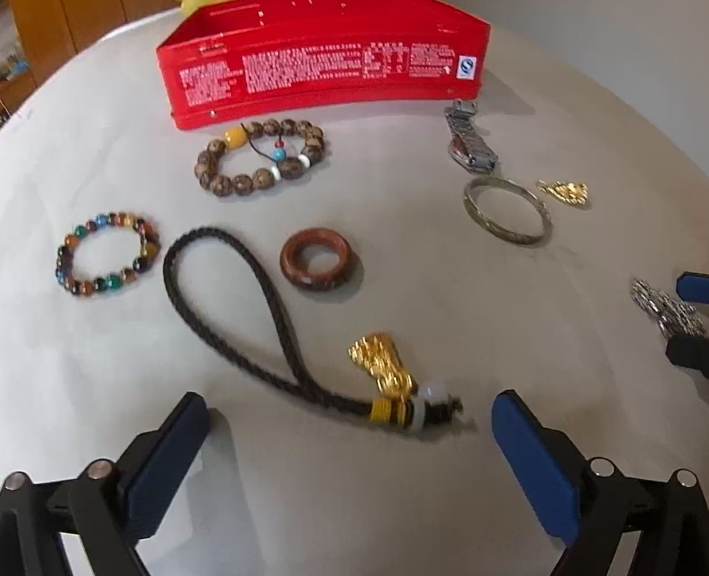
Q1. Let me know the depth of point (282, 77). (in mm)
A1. Around 206 mm.

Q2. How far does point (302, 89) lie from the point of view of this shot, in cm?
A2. Depth: 21.7 cm.

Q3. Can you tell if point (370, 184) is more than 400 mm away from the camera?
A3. No

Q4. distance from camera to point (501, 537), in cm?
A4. Somewhere near 8.3 cm.

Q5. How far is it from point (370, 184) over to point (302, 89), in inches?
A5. That's roughly 4.1 in.

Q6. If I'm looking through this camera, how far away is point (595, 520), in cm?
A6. Looks like 4.5 cm.

